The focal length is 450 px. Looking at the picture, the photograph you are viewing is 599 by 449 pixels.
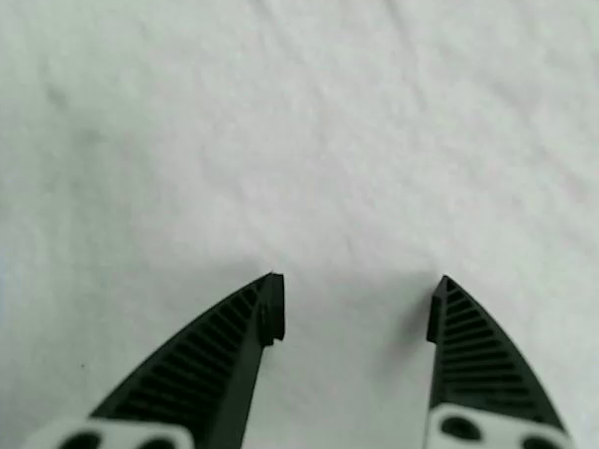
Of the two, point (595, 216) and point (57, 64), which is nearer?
point (595, 216)

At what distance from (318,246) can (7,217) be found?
0.13 m

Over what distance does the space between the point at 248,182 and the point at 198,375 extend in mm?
86

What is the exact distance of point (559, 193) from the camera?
14.1cm

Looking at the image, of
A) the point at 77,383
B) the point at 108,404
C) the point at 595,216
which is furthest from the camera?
the point at 77,383

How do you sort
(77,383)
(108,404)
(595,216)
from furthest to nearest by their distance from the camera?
1. (77,383)
2. (595,216)
3. (108,404)

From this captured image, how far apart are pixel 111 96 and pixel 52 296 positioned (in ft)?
0.27

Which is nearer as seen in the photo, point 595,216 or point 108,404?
point 108,404

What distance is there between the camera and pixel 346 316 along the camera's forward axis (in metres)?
0.15

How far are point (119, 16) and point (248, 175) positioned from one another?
0.09m

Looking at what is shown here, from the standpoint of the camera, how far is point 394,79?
156 millimetres

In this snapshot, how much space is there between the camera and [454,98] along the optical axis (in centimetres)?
15.1

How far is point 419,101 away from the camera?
6.05 inches

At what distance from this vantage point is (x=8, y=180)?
187 mm

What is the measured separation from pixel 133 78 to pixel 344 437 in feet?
0.51

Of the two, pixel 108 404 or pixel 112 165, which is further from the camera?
pixel 112 165

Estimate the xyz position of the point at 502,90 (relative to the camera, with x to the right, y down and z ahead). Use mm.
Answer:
(67, -44, 148)

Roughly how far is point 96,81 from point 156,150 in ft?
0.13

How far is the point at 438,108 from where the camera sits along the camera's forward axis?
152 millimetres

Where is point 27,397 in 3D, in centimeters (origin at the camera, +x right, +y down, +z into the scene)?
(-10.7, 6.8, 17.7)

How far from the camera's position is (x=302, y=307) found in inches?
6.24

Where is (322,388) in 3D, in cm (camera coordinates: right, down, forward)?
(0.8, 5.6, 15.4)

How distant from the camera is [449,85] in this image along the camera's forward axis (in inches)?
5.98
